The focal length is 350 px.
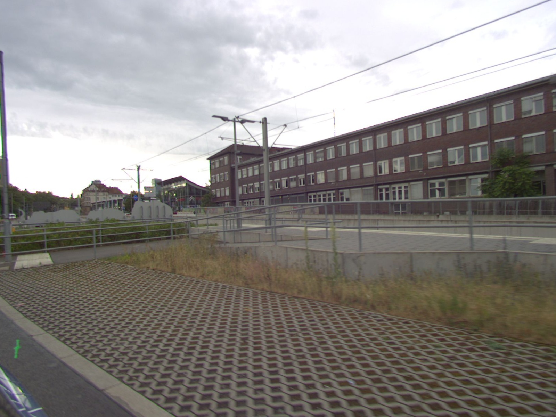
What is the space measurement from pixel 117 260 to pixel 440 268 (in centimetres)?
821

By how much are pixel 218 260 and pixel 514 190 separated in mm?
36005

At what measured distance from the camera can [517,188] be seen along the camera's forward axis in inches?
1347

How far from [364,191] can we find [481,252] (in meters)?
48.2

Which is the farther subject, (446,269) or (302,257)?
(302,257)

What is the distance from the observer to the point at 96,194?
78182mm

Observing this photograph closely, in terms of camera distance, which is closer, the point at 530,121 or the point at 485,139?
the point at 530,121

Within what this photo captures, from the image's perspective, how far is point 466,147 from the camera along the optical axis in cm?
4022

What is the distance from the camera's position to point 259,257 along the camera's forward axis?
320 inches

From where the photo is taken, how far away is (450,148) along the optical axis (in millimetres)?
41718

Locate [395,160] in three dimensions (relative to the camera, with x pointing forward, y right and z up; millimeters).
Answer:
(48275, 16430, 6531)

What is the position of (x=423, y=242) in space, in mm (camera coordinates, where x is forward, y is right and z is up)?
(7731, 3260, -743)

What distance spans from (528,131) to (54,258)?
4166cm

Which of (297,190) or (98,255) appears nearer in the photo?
(98,255)

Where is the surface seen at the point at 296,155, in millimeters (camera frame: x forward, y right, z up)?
(66086, 3659, 9897)

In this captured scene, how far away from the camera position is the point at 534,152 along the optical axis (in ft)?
114

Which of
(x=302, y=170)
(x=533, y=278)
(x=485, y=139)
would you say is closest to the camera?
(x=533, y=278)

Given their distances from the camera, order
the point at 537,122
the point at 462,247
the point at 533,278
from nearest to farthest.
the point at 533,278 < the point at 462,247 < the point at 537,122

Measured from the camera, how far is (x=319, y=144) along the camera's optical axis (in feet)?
198

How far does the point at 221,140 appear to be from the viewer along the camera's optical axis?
65.5 feet

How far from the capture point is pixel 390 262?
6.02m

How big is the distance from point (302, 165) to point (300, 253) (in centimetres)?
5861

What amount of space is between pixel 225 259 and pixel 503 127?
39.2m
